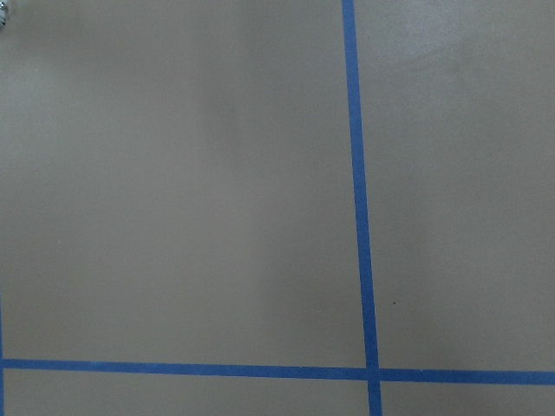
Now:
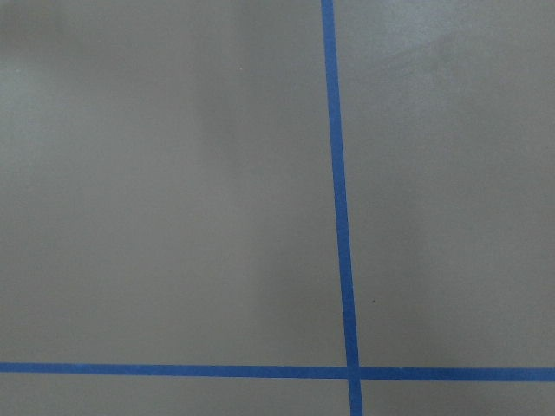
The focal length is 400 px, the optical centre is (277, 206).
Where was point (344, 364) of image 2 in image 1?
[364, 365]
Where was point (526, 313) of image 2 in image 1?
[549, 316]
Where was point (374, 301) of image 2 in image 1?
[394, 302]
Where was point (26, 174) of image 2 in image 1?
[45, 174]
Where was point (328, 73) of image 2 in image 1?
[349, 74]
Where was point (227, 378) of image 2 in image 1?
[246, 378]
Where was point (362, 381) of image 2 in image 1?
[381, 383]
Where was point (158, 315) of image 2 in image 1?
[176, 315]
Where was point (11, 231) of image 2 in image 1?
[30, 230]
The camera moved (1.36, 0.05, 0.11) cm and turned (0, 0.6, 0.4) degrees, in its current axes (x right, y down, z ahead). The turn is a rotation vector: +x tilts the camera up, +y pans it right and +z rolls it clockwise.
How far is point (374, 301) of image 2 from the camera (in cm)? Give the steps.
In image 1: (394, 302)
Lens distortion: small
With the camera's turn undone = (394, 302) rotated by (0, -0.6, -0.4) degrees = (390, 301)
Shift in x = 390 - 374 = 16 px
Pixels from centre = 390 - 277 = 113 px
Depth = (focal length · move right - pixels from centre · move ahead) / shift = (400 · 1.36 - 113 · 0.11) / 16 = (544 - 12.43) / 16 = 531.57 / 16 = 33.2 cm
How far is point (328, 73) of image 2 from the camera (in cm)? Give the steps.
In image 1: (349, 74)
Lens distortion: small
With the camera's turn undone = (349, 74) rotated by (0, -0.6, -0.4) degrees = (344, 74)
Shift in x = 344 - 328 = 16 px
Pixels from centre = 344 - 277 = 67 px
Depth = (focal length · move right - pixels from centre · move ahead) / shift = (400 · 1.36 - 67 · 0.11) / 16 = (544 - 7.37) / 16 = 536.63 / 16 = 33.5 cm
